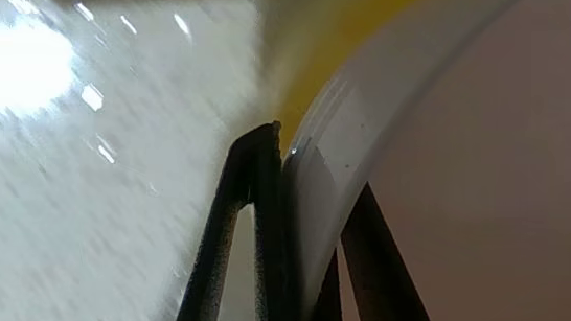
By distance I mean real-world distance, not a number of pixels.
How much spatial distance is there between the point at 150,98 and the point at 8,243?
6.4cm

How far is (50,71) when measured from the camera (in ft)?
0.583

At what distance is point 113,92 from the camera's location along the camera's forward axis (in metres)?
0.184

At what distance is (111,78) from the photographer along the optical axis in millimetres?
183

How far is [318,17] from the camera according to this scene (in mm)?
188

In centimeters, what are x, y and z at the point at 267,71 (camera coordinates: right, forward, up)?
(-0.6, 19.3, 2.5)

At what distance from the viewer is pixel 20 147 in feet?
0.608

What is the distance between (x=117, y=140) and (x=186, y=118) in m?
0.021

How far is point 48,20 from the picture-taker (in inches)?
6.75

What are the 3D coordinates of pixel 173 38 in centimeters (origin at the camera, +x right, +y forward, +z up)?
(-3.1, 18.2, 3.3)

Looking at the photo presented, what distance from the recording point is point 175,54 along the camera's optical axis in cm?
18.4

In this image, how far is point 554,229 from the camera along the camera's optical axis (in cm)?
17.4

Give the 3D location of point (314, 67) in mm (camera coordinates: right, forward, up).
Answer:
(7, 191, 26)

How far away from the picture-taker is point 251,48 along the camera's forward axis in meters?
0.189
